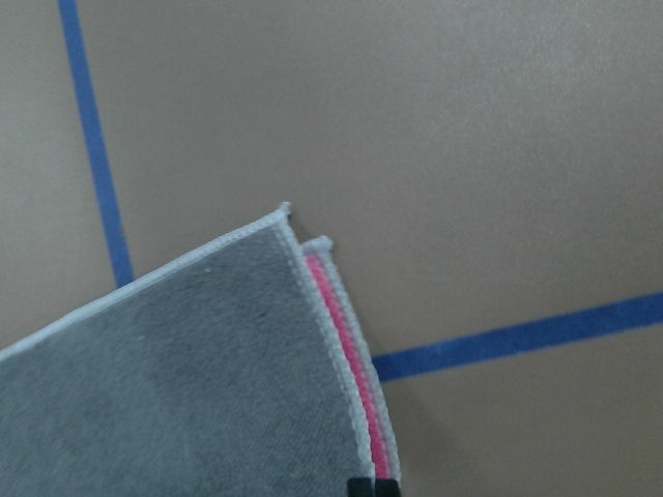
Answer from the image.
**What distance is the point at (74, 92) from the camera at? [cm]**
22.3 cm

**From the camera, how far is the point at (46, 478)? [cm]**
21.0 cm

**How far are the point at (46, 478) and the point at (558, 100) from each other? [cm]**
25.9 cm

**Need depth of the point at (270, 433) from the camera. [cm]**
18.1 cm

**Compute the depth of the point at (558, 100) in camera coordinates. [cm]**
16.5 cm

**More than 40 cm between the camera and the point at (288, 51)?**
No

